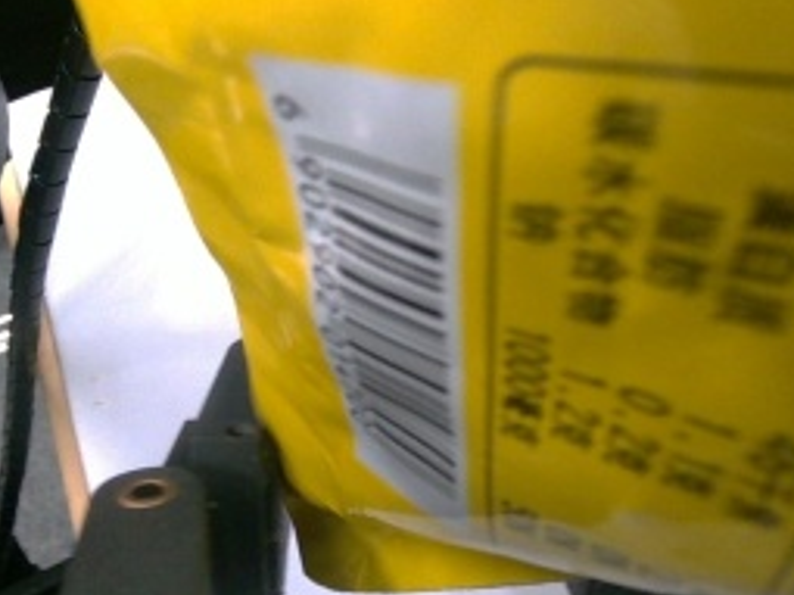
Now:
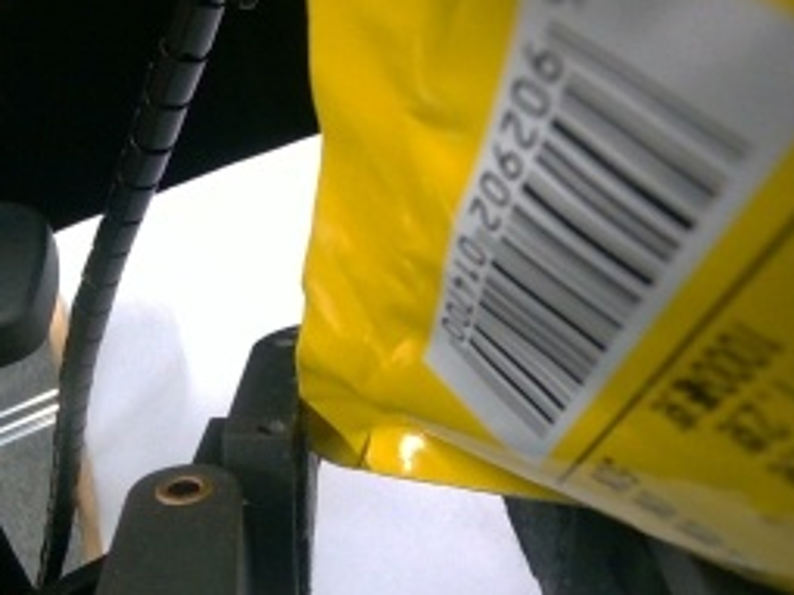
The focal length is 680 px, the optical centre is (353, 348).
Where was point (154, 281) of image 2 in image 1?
[116, 149]
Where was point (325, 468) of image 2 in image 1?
hidden
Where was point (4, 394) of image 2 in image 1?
out of view
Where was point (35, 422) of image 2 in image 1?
out of view
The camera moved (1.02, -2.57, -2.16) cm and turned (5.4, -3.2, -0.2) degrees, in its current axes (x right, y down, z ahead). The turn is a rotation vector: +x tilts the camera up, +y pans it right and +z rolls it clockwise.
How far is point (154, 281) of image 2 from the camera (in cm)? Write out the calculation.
Match in image 1: (116, 149)
Lens distortion: small
Without the rotation = (116, 149) rotated by (-5.4, 3.2, 0.2) degrees = (163, 219)
Disparity in y = 219 - 281 = -62 px
Pixels from centre = 219 - 348 = -129 px
Depth = (focal length · move down - pixels from centre · move ahead) / disparity = (680 · (-2.57) - (-129) · (-2.16)) / (-62) = (-1747.6 - 278.64) / (-62) = -2026.24 / (-62) = 32.7 cm
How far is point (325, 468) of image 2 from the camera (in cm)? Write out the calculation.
Match in image 1: hidden, so can't triangulate
Estimated depth ≈ 23.5 cm
